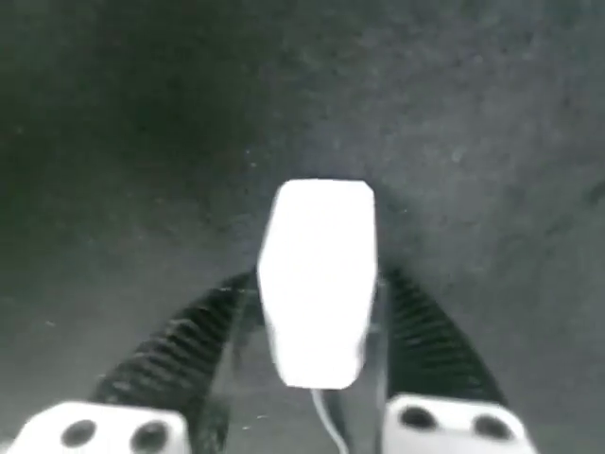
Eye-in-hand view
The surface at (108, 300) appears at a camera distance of 0.138 m.
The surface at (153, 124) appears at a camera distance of 0.101 m.
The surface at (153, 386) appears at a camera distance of 0.085 m.
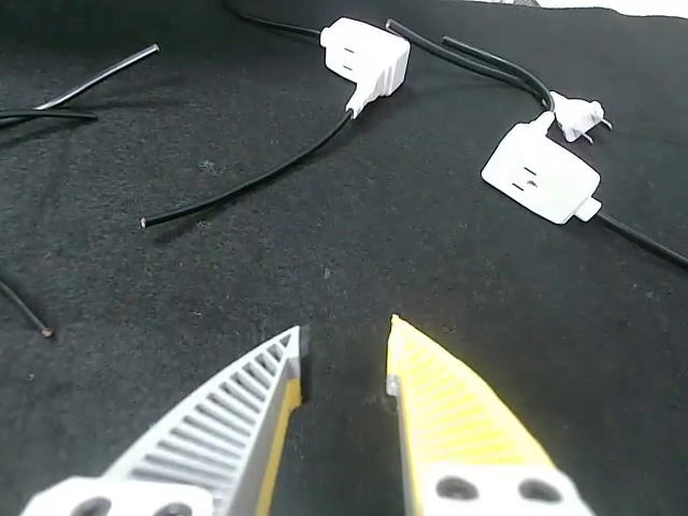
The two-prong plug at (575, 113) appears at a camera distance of 0.284 m.
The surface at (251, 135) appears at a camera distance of 0.259 m.
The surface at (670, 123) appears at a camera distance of 0.313 m.
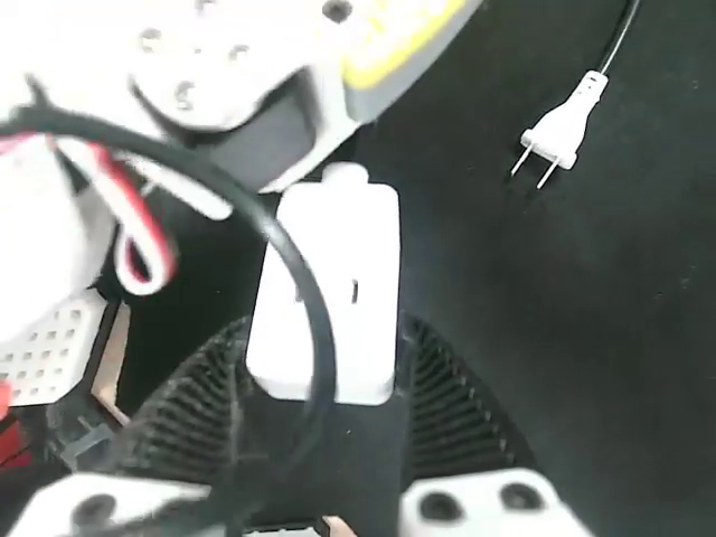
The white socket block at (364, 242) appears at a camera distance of 0.128 m.
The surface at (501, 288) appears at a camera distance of 0.245 m.
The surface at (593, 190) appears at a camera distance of 0.231 m.
